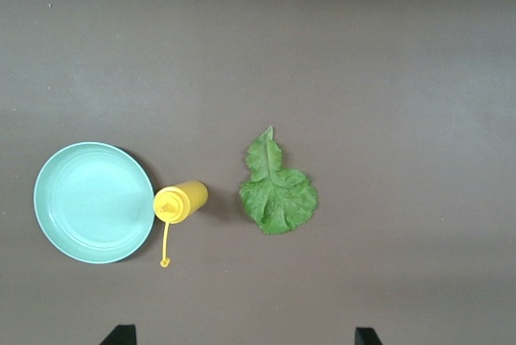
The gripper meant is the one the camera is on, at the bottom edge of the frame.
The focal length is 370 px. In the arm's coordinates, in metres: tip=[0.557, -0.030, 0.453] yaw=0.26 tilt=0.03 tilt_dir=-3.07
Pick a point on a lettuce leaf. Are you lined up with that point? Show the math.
Lettuce leaf: at (278, 196)
Going straight down, the gripper lands at: (272, 207)
Error right in the image: about 0.010 m
Error up in the image: about 0.018 m
Image right, in the arm's axes = (cos(yaw), sin(yaw)) = (cos(0.26), sin(0.26)) = (0.966, 0.257)
Image up, in the arm's axes = (-sin(yaw), cos(yaw)) = (-0.257, 0.966)
Move = error right * image right + error up * image up = 0.010 * (0.966, 0.257) + 0.018 * (-0.257, 0.966) = (0.005, 0.020) m
New position = tip + move = (0.557, -0.030) + (0.005, 0.020) = (0.562, -0.010) m
Length of the move = sqrt(0.005^2 + 0.020^2) = 0.021 m
Lined up (within 0.02 m)? 0.021 >= 0.02, so no
